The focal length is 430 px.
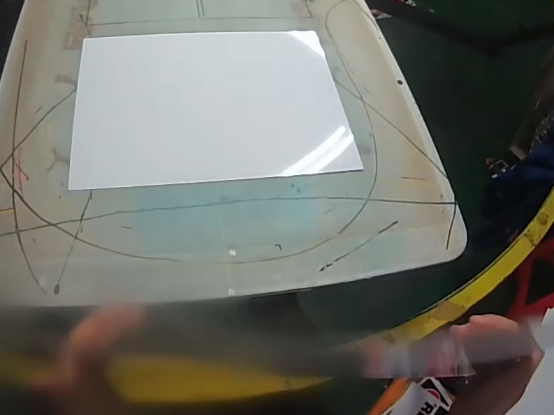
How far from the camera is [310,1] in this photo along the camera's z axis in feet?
2.200

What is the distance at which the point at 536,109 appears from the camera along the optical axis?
5.522 ft

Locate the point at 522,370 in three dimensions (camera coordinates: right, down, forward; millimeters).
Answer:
(212, 145, 306)

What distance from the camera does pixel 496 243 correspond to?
3.531 feet

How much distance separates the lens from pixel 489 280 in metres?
0.663

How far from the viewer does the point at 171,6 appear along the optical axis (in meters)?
0.611

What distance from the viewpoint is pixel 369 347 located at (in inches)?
24.19

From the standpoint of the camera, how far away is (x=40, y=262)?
15.74 inches

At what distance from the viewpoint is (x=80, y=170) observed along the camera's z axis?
456 mm

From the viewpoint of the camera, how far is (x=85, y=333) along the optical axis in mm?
276
